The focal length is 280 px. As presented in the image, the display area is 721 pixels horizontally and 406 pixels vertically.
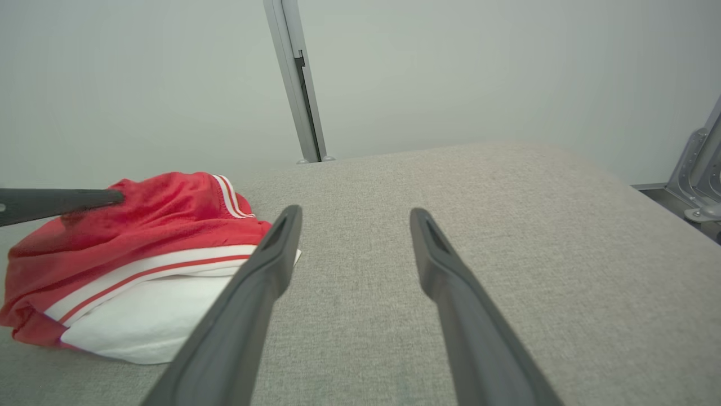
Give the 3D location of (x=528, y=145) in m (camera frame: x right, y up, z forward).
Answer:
(0.253, 0.081, 0.409)

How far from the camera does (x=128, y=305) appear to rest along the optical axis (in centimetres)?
18.2

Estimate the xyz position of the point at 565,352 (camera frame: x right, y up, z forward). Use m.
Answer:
(0.125, -0.093, 0.162)

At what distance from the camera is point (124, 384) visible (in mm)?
172

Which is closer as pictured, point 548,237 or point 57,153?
point 548,237

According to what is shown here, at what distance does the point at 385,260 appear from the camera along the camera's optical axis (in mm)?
232

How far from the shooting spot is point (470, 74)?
24.33 inches

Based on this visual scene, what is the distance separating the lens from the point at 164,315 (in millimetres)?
178

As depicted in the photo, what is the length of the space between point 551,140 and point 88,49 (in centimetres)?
112.2

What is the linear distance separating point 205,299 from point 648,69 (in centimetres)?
95.2

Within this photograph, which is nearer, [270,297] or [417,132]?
[270,297]

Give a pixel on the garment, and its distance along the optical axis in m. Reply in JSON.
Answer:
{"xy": [141, 248], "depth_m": 0.202}

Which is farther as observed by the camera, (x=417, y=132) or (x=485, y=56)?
(x=417, y=132)

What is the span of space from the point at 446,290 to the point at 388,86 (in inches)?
24.80

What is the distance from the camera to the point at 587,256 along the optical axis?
8.52 inches

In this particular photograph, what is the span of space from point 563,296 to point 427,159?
248mm

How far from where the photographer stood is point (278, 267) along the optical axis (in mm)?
81

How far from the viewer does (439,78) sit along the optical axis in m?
0.62
